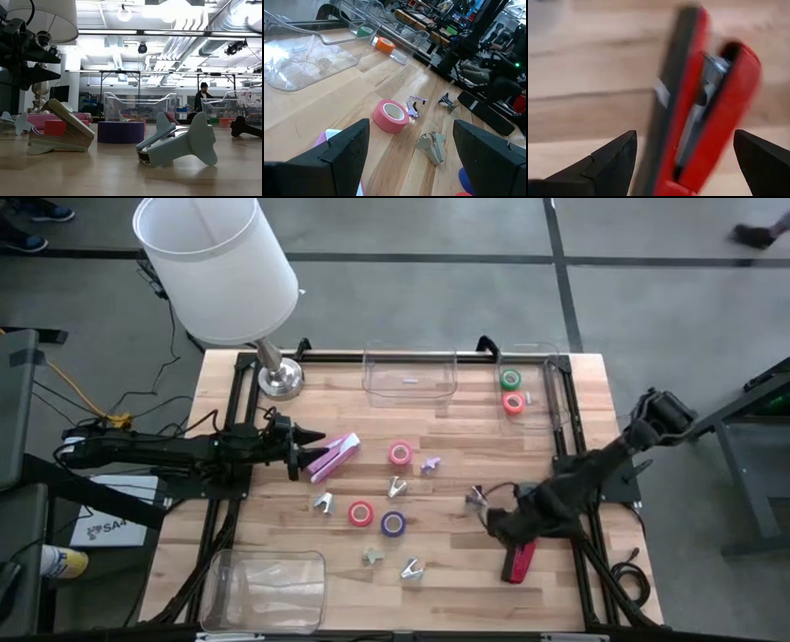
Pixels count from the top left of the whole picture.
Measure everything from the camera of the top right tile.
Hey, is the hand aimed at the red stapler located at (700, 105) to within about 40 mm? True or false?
true

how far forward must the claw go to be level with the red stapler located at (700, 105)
Measured along the approach axis, the fingertips are short of the red stapler located at (700, 105) by 0.012 m.

